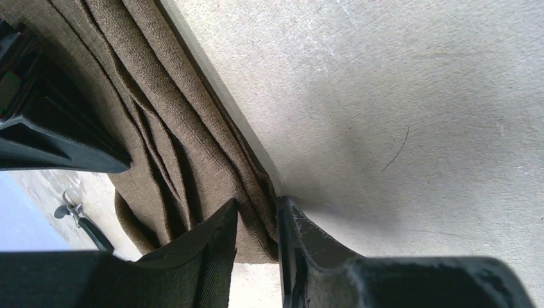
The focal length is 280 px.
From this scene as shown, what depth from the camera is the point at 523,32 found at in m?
0.074

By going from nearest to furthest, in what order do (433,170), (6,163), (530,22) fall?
1. (530,22)
2. (433,170)
3. (6,163)

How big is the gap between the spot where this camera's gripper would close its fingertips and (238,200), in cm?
1.3

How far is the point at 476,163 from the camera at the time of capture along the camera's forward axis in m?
0.095

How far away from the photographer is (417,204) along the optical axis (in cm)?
11.3

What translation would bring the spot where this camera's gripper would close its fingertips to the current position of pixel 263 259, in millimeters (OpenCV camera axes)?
(1, 36, 14)

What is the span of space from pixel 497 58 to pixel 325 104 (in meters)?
0.056

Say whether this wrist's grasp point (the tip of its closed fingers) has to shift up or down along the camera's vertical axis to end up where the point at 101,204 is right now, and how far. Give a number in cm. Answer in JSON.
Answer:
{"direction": "down", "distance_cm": 2.8}

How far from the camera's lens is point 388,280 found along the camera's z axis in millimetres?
32

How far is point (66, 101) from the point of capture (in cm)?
16.7

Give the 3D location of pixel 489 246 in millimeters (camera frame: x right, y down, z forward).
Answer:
(83, 35, 106)

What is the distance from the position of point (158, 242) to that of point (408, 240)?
183mm

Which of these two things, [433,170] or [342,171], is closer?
[433,170]

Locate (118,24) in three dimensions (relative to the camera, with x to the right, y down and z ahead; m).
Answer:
(-0.079, -0.066, 0.136)

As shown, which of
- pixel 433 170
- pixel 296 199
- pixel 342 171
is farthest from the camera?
pixel 296 199

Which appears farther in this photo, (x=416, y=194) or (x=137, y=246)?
(x=137, y=246)

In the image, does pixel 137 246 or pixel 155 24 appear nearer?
pixel 155 24

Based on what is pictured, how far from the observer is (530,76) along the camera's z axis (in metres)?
0.078

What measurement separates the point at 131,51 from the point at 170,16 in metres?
0.028

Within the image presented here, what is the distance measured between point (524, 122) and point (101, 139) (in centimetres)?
21.7

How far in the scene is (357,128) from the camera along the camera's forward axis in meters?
0.111

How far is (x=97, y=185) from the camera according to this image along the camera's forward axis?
282 millimetres

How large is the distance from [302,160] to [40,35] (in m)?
0.187

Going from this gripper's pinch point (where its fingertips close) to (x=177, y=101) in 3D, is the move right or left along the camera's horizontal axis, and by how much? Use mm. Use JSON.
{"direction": "left", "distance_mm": 43}

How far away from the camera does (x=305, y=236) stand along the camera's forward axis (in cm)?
9.1

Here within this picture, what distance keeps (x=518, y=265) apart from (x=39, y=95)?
0.238 meters

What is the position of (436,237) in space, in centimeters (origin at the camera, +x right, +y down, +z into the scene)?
(6.8, 3.4, 11.6)
